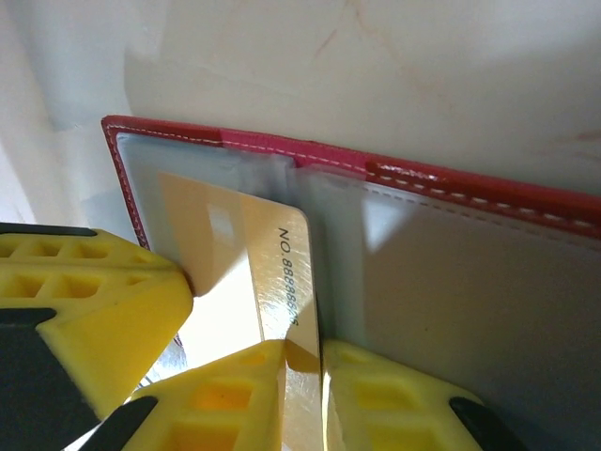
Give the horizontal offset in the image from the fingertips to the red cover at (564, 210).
Should be 3.4 cm right.
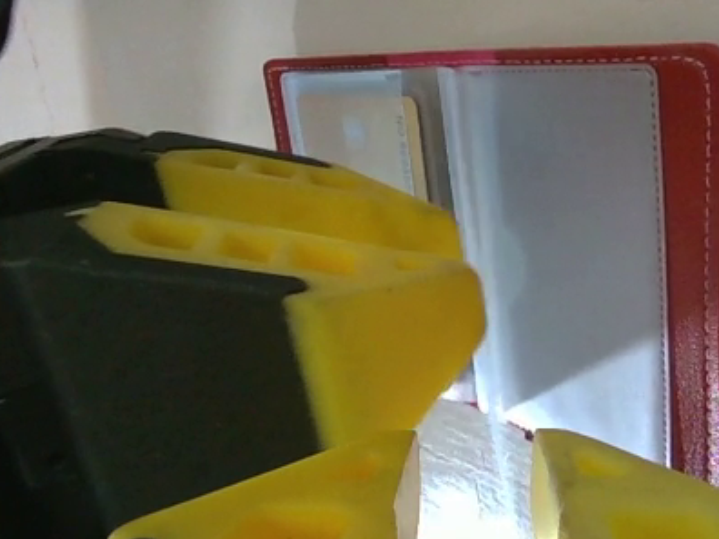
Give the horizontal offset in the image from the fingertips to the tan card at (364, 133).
Should be 3.1 cm left.
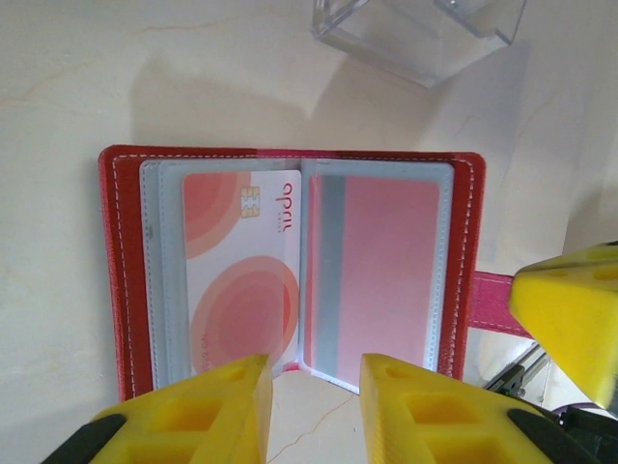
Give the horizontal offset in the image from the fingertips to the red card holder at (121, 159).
Should be 5.4 cm left.
